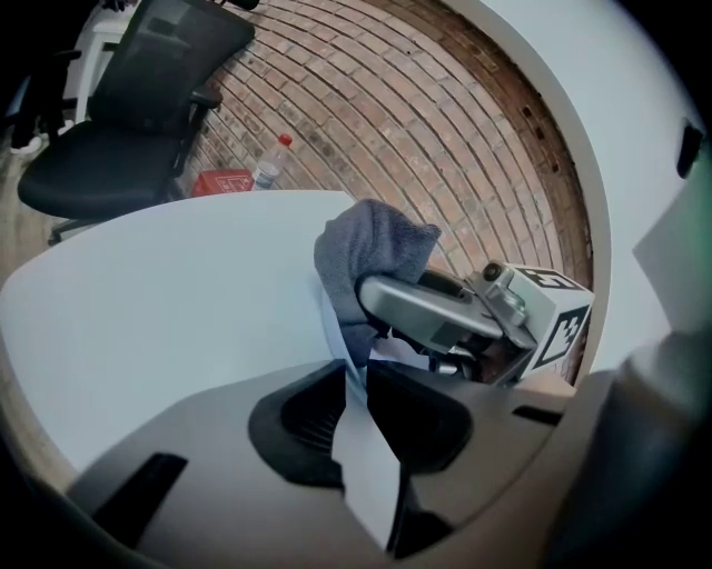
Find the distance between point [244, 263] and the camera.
12.3 cm.
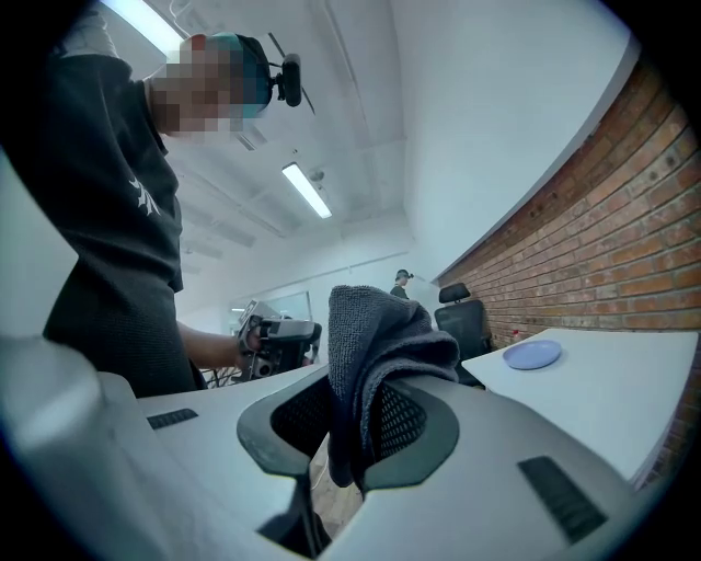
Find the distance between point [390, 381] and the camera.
7.6 cm.
